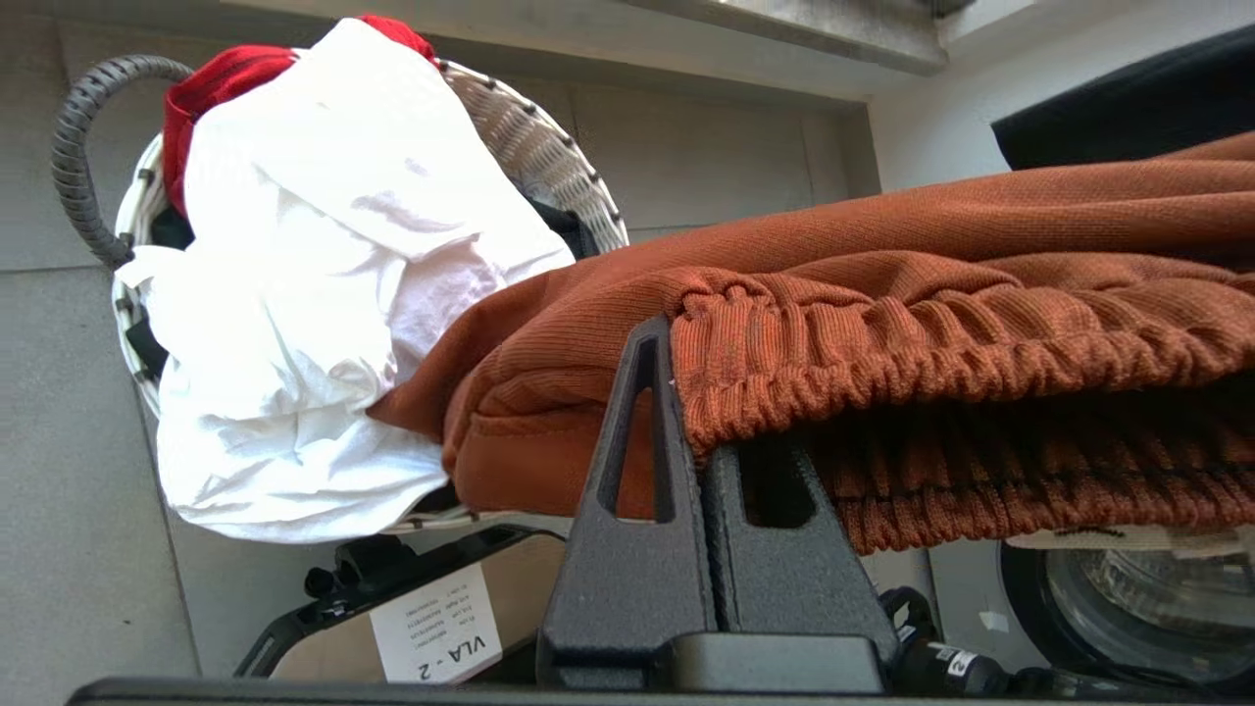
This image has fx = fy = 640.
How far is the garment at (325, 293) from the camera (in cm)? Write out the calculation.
Real span ≈ 32.6 cm
Opposite edges: (194, 523), (446, 85)
Span in pixels = sqrt((446 - 194)^2 + (523 - 85)^2) = 505 px
Depth = focal length * real span / span in pixels = 640 * 32.6 / 505 = 41.3 cm
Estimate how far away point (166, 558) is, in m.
0.66
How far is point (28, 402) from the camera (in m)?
0.61
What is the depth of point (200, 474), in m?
0.39
